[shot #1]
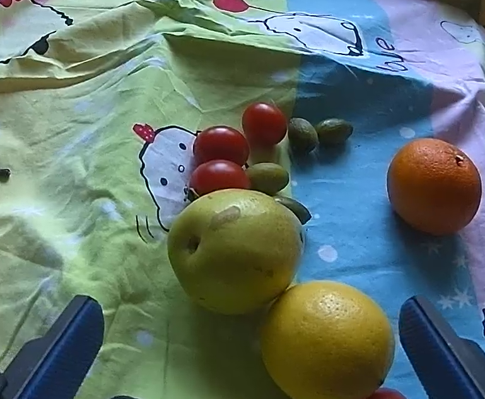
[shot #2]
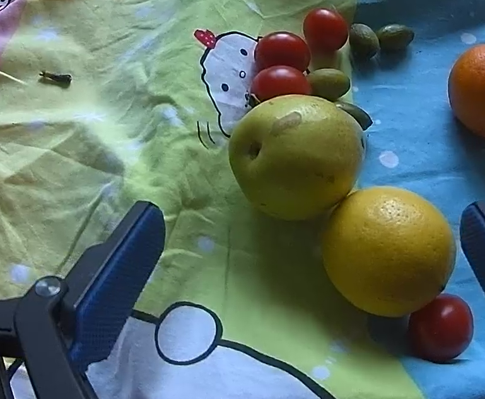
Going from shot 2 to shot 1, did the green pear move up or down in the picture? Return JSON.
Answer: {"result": "down"}
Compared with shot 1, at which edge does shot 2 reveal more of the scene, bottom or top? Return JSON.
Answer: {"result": "bottom"}
